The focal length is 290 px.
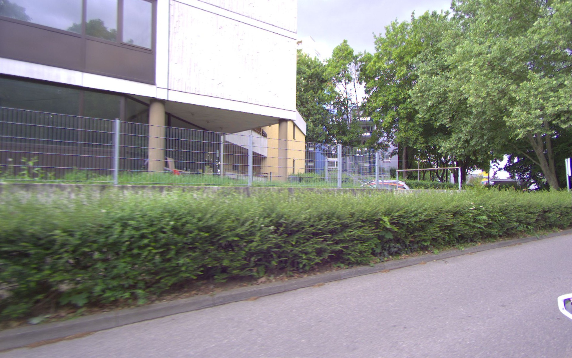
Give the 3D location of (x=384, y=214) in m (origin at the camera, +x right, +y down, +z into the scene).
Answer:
(1.71, 0.57, 5.24)

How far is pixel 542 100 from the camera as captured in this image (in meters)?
16.4

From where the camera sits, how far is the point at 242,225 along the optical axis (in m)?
3.84

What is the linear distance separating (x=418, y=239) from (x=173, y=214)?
15.7ft

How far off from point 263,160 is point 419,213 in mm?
16553

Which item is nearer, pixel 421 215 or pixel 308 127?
pixel 421 215

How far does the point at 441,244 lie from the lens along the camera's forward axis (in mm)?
6493

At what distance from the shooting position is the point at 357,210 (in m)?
4.81

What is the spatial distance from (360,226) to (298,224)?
4.09 feet

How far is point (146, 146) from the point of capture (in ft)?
27.2

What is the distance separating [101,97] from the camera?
819 cm

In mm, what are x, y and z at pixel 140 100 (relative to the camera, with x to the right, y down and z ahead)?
(-4308, -2260, 8549)

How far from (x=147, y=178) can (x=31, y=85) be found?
441 cm

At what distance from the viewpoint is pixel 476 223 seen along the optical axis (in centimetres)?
671

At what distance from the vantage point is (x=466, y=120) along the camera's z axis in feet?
77.1

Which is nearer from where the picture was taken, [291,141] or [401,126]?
[291,141]

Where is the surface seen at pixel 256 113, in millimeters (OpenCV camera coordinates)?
(-1062, -2157, 9784)

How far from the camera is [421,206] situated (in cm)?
575

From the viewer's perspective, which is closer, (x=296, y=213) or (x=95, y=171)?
(x=296, y=213)

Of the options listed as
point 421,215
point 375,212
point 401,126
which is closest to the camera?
point 375,212

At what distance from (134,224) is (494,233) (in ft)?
28.0

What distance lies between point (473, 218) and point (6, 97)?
42.4 feet

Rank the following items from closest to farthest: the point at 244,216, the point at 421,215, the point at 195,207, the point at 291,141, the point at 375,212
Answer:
the point at 195,207 < the point at 244,216 < the point at 375,212 < the point at 421,215 < the point at 291,141
